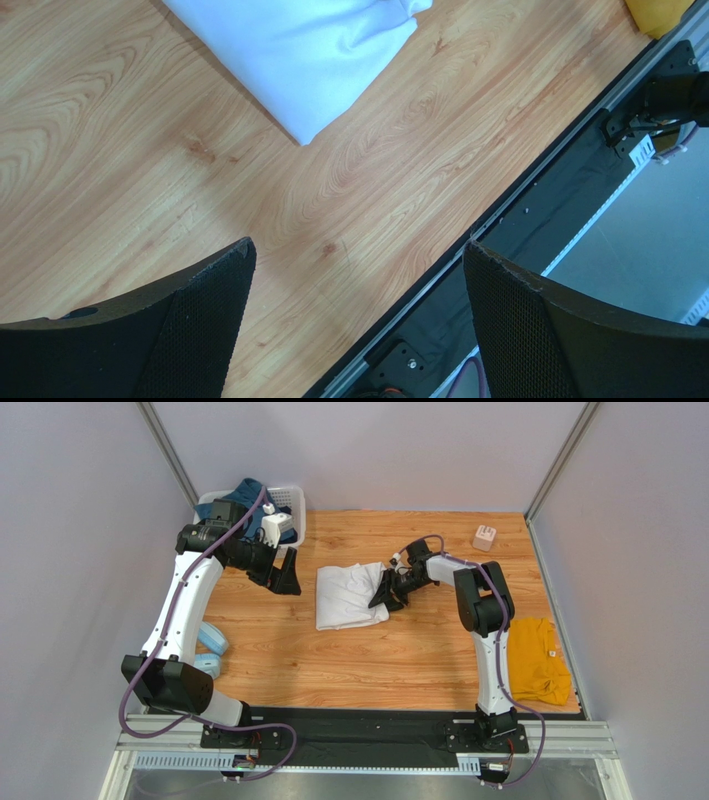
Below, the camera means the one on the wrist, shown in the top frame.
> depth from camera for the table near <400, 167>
Looks like 420 mm.
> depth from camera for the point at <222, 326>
Looks like 113 mm.
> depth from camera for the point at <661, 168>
Looks like 574 mm.
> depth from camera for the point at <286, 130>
Looks like 364 mm.
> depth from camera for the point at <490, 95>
Looks like 445 mm.
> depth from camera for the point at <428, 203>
Looks like 442 mm.
